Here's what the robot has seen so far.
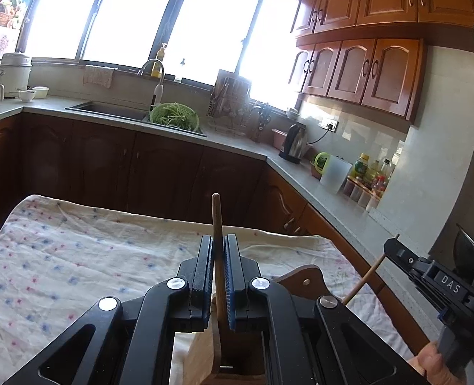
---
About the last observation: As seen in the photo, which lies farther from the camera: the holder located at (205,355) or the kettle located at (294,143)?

the kettle

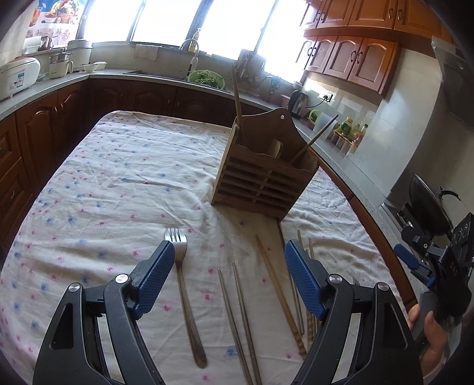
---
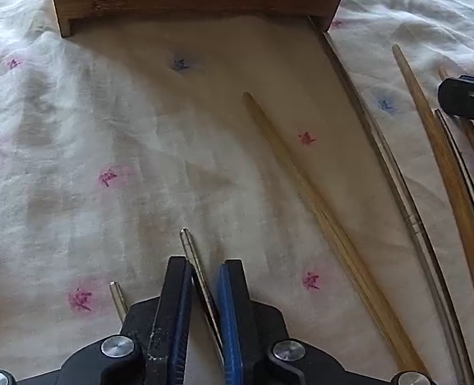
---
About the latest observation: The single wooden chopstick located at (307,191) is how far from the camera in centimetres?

~15.0 centimeters

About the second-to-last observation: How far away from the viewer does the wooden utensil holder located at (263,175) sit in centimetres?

~28.1 centimeters

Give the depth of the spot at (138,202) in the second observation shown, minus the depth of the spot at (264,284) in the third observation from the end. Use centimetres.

17.9 centimeters

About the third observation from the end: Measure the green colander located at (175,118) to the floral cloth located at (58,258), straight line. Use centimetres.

~113.7 centimeters

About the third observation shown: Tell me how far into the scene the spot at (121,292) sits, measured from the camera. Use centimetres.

~12.1 centimeters

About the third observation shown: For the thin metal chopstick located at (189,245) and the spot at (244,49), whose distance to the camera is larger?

the spot at (244,49)

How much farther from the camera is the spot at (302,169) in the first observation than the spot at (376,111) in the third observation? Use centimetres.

106.2 centimeters

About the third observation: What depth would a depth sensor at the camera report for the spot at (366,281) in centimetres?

~13.7 centimeters

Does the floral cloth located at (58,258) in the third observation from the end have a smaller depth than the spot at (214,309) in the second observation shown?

no

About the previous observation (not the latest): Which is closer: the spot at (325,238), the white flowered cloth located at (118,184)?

the white flowered cloth located at (118,184)

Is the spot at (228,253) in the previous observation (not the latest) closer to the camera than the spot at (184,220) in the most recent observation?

no

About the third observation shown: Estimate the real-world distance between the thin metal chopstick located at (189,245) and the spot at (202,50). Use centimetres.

~9.3 centimeters

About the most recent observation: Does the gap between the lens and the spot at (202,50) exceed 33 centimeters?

no

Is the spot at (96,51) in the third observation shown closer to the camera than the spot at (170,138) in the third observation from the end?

yes

